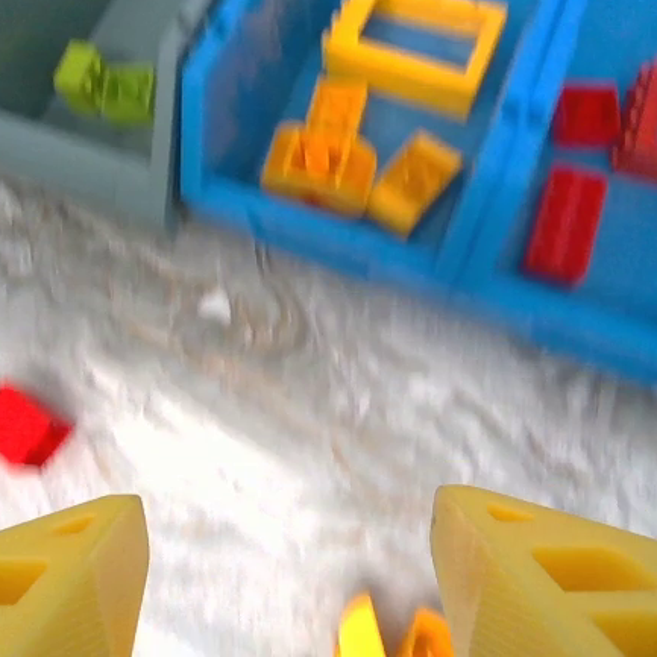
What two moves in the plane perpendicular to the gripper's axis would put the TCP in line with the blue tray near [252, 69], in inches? 0.6 in left; 1.8 in up
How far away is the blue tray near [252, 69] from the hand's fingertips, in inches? 11.0 in
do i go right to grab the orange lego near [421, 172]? Yes
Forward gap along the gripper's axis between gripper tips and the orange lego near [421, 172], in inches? 10.7 in
